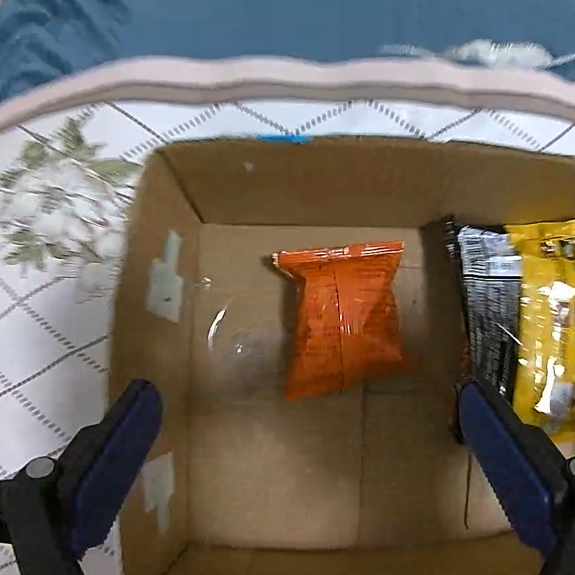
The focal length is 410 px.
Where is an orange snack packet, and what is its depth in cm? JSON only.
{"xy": [346, 315], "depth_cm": 24.6}
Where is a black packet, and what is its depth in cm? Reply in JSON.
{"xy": [489, 295], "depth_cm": 24.5}
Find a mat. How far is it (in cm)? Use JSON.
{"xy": [6, 335], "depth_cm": 23.9}
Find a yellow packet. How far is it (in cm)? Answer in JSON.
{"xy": [552, 308], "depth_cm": 23.5}
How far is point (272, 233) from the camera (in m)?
0.29
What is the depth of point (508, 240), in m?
0.26
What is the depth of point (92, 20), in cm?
59.4
